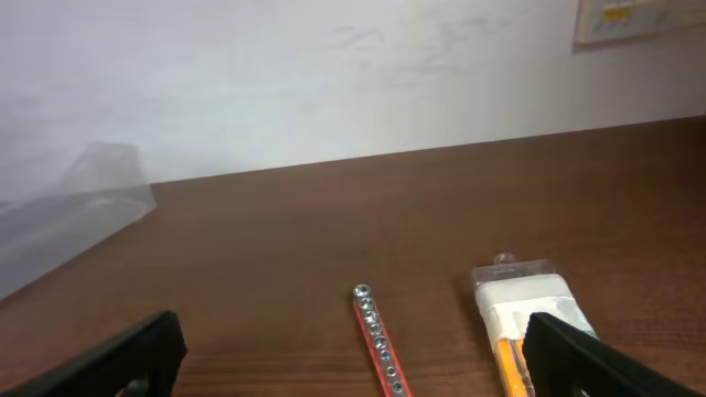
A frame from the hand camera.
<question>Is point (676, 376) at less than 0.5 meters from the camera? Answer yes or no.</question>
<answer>yes</answer>
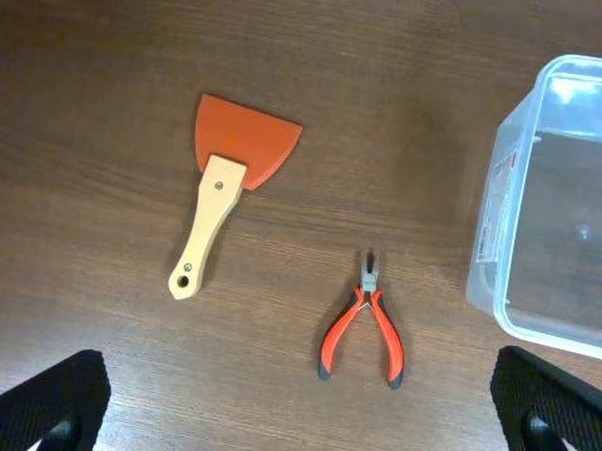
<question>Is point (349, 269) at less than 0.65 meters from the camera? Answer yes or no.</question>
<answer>yes</answer>
